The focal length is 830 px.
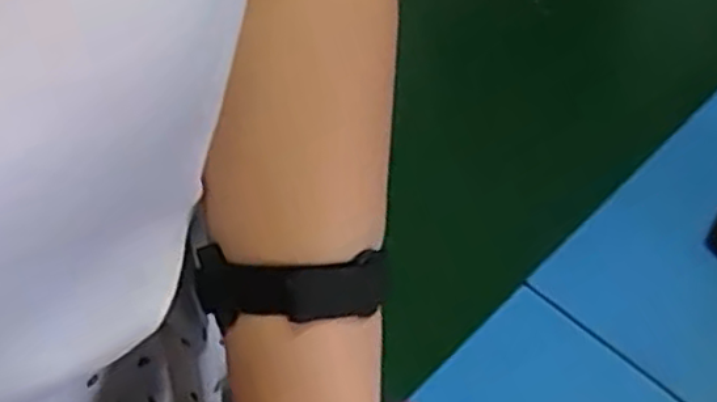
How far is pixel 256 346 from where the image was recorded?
0.342 metres

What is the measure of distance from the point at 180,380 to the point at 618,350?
25.6cm

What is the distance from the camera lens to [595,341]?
490 mm

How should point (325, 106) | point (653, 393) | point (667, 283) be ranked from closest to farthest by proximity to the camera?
point (325, 106), point (653, 393), point (667, 283)

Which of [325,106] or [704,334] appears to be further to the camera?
[704,334]

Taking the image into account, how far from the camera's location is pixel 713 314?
0.497 meters

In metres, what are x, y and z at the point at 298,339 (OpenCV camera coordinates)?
(-0.024, 0.055, 0.331)

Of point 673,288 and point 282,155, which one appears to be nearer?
point 282,155

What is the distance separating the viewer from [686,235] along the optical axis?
543 mm

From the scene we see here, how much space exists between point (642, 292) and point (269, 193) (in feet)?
0.931

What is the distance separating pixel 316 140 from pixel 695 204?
34.2 cm

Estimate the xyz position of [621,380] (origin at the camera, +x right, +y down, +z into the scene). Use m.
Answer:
(0.153, 0.105, 0.476)

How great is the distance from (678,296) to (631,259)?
0.038m

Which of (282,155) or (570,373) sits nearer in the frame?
(282,155)

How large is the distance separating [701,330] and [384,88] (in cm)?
27.5

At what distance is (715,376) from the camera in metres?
0.470

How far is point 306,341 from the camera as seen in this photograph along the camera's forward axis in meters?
0.331

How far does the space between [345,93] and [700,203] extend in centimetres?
33.7

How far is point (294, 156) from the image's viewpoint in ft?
1.082

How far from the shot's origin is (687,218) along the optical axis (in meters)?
0.555

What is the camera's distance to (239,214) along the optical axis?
34.0 cm

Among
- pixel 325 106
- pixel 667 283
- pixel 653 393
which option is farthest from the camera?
pixel 667 283

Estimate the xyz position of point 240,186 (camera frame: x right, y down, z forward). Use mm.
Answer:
(-48, -6, 340)
